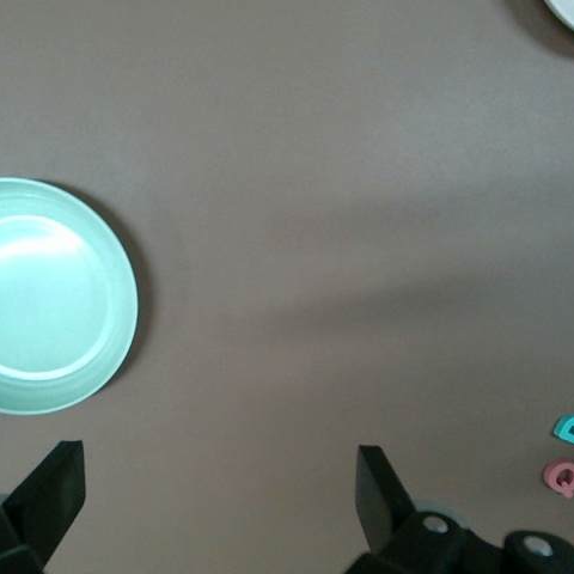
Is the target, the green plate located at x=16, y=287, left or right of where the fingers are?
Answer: left
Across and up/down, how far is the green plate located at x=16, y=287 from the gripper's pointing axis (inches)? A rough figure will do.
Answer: left: 8 and up: 2
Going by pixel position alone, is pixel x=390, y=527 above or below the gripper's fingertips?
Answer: below
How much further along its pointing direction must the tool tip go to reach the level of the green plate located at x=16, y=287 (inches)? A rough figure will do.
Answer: 9
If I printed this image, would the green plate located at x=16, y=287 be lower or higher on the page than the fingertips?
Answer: higher
